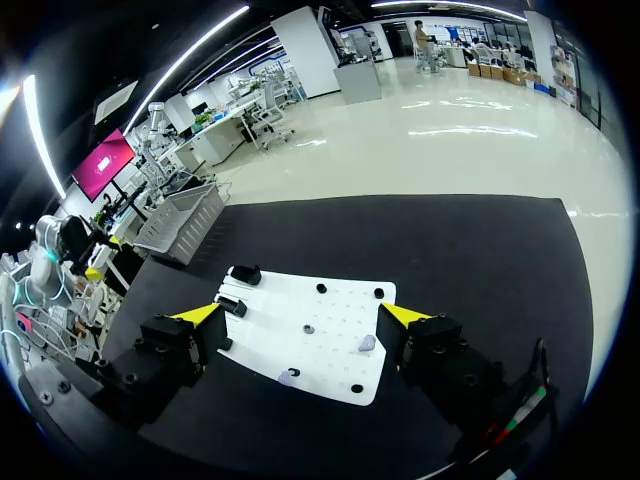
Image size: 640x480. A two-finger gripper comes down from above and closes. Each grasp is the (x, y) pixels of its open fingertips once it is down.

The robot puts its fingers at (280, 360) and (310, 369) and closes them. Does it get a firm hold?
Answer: No

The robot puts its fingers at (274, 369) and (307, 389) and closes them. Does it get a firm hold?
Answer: Yes

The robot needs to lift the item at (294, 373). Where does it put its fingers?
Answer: [[288, 392], [294, 360]]

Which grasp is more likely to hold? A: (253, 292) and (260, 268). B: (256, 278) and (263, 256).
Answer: A

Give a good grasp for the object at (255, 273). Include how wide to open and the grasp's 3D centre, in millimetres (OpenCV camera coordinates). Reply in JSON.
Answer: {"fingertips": [[244, 298], [255, 261]], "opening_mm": 75, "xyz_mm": [-99, 78, 348]}

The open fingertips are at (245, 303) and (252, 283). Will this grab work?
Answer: No

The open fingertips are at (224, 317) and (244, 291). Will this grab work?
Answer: No

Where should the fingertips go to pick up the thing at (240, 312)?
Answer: [[242, 323], [248, 302]]

